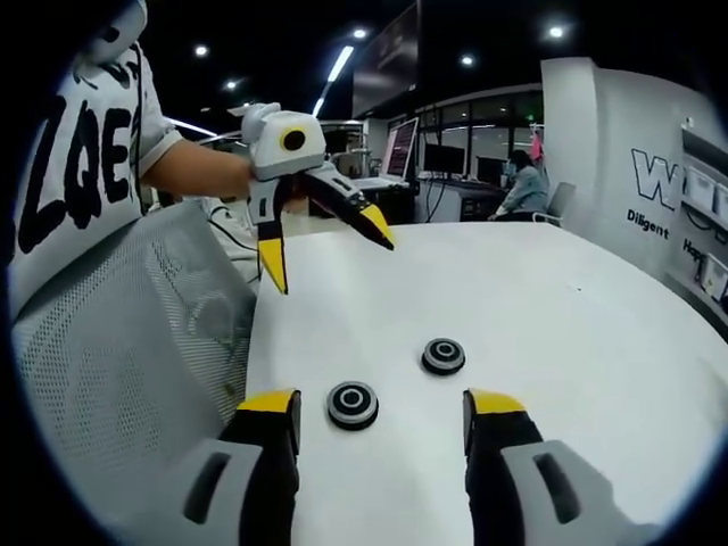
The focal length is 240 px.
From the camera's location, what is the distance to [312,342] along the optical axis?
26.7 cm

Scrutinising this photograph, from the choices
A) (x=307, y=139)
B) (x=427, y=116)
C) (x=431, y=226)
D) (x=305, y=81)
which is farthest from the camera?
(x=427, y=116)

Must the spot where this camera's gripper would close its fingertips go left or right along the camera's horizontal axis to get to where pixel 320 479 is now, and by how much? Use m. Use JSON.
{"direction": "left", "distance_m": 0.045}

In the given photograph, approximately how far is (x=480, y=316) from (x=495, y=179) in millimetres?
3124

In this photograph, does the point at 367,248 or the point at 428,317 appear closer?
the point at 428,317

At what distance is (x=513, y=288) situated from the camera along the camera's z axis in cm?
37.6

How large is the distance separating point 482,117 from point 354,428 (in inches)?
173.89

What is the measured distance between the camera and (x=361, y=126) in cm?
441.0

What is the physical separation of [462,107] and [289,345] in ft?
15.53

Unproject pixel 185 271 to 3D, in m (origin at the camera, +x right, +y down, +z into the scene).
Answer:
(-0.223, -0.009, 0.219)

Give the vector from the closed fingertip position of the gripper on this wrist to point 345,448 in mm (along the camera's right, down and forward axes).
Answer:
(-28, 72, 29)

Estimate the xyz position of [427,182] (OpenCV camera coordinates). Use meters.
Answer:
(0.517, -0.964, 2.230)

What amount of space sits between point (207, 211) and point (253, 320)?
0.70 m

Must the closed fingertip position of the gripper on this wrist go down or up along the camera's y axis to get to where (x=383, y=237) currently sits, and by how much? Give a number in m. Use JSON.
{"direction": "up", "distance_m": 0.099}

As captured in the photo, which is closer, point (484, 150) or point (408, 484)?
point (408, 484)

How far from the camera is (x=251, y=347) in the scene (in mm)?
253

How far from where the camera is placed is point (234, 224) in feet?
2.71

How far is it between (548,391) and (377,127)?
546.0cm

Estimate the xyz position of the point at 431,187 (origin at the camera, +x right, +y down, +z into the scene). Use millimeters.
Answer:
(544, -889, 2164)

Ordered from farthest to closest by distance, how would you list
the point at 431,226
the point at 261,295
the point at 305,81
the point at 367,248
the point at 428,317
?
the point at 305,81 > the point at 431,226 > the point at 367,248 > the point at 261,295 > the point at 428,317

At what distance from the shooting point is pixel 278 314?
315 mm

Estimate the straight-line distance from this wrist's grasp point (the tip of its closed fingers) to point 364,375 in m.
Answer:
0.11

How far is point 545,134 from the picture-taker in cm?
164.5

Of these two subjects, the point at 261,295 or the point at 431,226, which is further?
the point at 431,226

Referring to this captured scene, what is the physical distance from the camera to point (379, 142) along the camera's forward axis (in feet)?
15.01

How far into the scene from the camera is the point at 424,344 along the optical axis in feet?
0.88

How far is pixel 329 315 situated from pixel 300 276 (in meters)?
0.13
